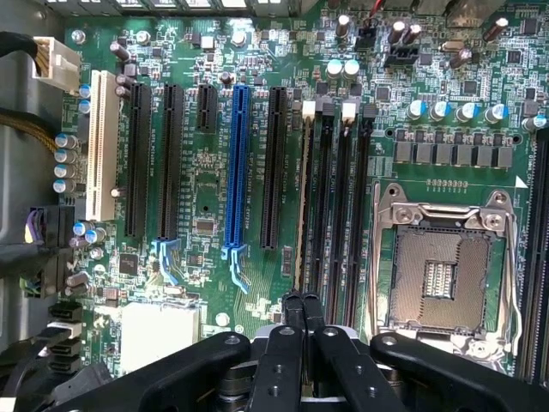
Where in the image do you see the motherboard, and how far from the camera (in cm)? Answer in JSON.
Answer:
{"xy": [207, 197], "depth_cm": 20.0}

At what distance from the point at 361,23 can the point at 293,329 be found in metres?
0.165

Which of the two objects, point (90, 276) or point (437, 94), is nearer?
point (437, 94)

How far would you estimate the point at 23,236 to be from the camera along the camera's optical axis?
0.193 metres

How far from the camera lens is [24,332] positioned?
0.204 m

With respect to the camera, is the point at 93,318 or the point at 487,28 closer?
the point at 487,28

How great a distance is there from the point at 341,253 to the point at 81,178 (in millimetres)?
164

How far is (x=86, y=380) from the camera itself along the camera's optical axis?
162 millimetres

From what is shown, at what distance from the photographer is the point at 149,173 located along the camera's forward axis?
7.95 inches

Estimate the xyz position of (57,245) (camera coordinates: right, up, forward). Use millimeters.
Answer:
(-127, -21, 197)

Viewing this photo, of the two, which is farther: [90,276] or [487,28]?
[90,276]

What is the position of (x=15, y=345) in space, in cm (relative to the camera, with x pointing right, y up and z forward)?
(-15.4, -8.1, 20.0)

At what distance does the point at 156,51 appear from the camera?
0.198 meters

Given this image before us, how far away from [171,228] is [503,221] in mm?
182

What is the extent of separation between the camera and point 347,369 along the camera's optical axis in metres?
0.086

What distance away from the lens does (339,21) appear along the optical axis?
0.175 metres

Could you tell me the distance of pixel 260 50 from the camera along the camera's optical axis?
19.3cm

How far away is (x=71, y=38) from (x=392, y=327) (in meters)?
0.256
